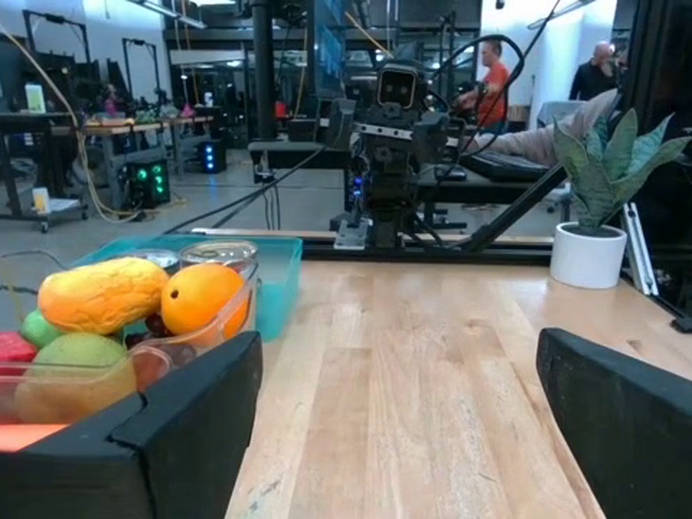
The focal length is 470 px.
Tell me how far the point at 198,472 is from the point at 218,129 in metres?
5.171

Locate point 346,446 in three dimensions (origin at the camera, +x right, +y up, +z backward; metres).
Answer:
(0.001, -0.141, -0.351)

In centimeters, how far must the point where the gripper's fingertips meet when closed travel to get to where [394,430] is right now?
28.5

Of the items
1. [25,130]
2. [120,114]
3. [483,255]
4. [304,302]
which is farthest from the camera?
[120,114]

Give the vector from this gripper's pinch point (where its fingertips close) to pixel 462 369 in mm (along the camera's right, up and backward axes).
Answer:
(100, -87, -341)

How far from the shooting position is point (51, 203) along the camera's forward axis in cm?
389.4

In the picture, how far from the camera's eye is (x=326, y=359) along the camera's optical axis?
1.543ft

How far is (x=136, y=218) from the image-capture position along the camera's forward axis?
393.1cm

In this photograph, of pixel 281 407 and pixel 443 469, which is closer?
pixel 443 469

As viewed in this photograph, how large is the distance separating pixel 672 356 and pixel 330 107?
1.557 ft

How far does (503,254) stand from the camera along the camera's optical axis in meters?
0.735

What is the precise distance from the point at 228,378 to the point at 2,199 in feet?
16.977

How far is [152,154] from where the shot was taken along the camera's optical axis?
4280 millimetres

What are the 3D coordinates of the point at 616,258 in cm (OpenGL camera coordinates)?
(37.5, 0.1, -63.5)

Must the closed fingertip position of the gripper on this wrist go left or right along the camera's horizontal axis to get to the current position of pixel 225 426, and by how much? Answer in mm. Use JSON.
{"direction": "left", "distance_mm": 34}

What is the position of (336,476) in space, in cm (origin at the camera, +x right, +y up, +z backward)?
(-0.6, -15.1, -32.3)

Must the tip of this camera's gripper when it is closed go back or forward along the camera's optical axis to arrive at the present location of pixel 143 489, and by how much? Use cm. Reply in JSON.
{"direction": "back", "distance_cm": 4.9}

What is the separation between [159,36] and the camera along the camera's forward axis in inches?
186.93

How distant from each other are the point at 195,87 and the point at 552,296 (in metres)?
4.888

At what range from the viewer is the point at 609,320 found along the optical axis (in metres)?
0.547

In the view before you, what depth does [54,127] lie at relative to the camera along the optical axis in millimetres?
3723

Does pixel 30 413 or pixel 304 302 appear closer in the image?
pixel 30 413

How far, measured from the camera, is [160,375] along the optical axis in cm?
27.0

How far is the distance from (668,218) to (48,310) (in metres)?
0.896

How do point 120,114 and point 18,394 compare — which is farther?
point 120,114

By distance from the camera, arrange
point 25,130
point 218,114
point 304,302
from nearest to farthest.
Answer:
point 304,302 → point 25,130 → point 218,114

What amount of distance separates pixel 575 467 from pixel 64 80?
4694 millimetres
